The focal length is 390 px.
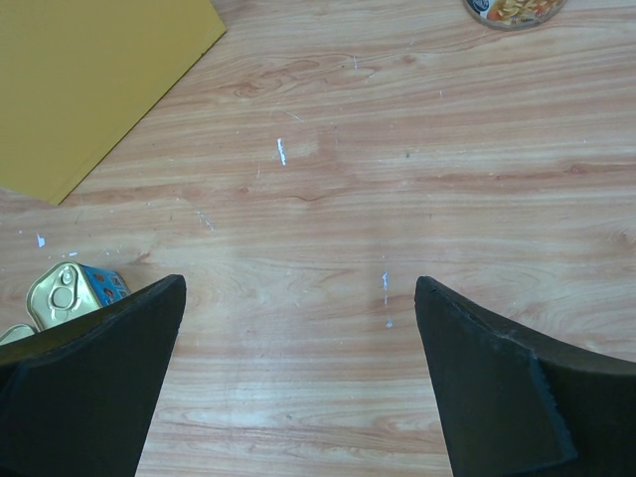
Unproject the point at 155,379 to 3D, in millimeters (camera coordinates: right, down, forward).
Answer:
(-52, 46, 124)

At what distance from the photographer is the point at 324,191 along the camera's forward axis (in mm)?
323

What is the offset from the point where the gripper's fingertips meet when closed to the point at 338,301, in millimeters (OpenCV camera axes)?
(24, 31, 152)

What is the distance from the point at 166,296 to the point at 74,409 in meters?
0.053

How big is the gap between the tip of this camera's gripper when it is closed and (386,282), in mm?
160

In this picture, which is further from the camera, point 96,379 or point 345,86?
point 345,86

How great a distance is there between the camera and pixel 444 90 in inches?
12.58

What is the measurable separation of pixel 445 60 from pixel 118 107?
292 millimetres

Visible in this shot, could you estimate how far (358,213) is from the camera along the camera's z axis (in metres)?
0.313

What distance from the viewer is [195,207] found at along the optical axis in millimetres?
345

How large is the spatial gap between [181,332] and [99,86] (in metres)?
0.217

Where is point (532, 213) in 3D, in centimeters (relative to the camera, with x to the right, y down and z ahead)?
(16.1, -1.7, 28.5)

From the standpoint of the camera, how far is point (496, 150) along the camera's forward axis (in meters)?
0.300

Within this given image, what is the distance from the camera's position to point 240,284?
320 millimetres

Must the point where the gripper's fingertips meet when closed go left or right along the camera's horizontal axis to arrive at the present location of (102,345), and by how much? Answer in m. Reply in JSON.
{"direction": "left", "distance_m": 0.046}

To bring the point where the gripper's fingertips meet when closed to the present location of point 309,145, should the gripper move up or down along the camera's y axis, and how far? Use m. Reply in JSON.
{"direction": "up", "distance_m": 0.098}

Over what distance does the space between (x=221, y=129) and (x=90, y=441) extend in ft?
1.005

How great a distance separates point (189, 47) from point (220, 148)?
102 mm

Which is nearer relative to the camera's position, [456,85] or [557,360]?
[557,360]

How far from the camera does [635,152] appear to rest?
10.98 inches

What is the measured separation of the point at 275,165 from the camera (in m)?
0.337

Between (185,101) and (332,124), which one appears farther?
(185,101)

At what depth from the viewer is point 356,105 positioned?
0.333 metres

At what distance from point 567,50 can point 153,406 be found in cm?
37.3

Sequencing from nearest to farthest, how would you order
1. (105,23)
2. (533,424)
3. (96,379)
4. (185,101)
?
1. (533,424)
2. (96,379)
3. (105,23)
4. (185,101)

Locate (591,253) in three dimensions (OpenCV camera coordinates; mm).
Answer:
(196, 13, 271)

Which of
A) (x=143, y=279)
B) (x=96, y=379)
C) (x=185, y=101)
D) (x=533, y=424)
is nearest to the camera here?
(x=533, y=424)
